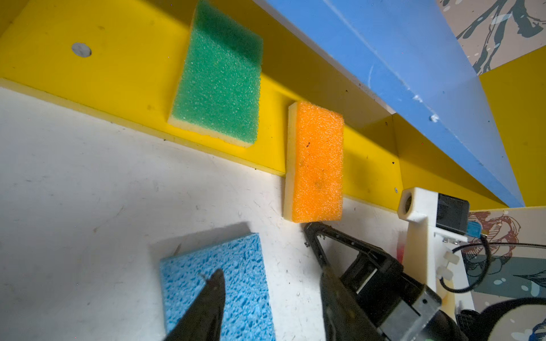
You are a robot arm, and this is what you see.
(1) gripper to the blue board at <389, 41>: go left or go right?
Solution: right
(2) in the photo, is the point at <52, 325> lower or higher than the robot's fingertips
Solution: lower
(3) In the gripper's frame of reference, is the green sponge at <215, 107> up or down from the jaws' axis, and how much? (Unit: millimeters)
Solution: up 58
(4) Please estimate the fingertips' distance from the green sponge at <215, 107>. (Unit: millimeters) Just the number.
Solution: 122
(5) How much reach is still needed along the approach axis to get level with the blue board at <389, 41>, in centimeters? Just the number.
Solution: 4.2
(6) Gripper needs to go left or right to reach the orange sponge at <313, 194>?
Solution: right
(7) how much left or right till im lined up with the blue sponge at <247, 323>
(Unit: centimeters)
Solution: left 1.8
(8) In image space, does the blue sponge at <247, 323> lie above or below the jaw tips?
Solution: below
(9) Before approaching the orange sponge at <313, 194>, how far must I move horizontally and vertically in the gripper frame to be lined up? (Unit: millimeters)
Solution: right 45 and down 26
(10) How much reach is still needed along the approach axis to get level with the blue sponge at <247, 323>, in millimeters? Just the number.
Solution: 19
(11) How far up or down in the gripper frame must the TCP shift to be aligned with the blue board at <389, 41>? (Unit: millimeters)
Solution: up 96
